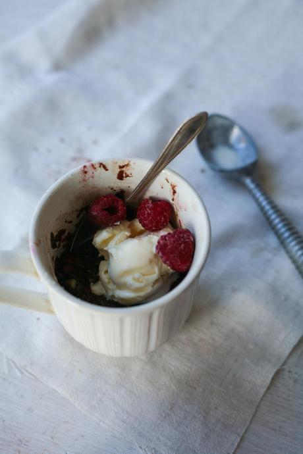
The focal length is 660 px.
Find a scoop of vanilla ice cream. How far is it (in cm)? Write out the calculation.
Location: (130, 262)
Edge pixels: (126, 220), (133, 302)
Span in pixels = √((133 - 126)² + (302 - 220)²) = 82 px
Real span ≈ 4.2 cm
Distance = focal length · real span / span in pixels = 660 · 4.2 / 82 = 33.8 cm
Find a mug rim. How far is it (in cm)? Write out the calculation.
Location: (126, 308)
Edge pixels: (30, 248), (207, 256)
Span in pixels = √((207 - 30)² + (256 - 248)²) = 177 px
Real span ≈ 8.3 cm
Distance = focal length · real span / span in pixels = 660 · 8.3 / 177 = 30.9 cm
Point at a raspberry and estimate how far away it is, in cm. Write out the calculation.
Location: (176, 249)
Edge pixels: (176, 228), (180, 272)
Span in pixels = √((180 - 176)² + (272 - 228)²) = 44 px
Real span ≈ 2.2 cm
Distance = focal length · real span / span in pixels = 660 · 2.2 / 44 = 33.0 cm
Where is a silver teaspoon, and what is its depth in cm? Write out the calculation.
Location: (156, 167)
Edge pixels: (70, 251), (206, 114)
Span in pixels = √((206 - 70)² + (251 - 114)²) = 193 px
Real span ≈ 10.1 cm
Distance = focal length · real span / span in pixels = 660 · 10.1 / 193 = 34.5 cm
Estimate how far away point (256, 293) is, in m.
0.393
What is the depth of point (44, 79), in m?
0.509
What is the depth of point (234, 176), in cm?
44.5
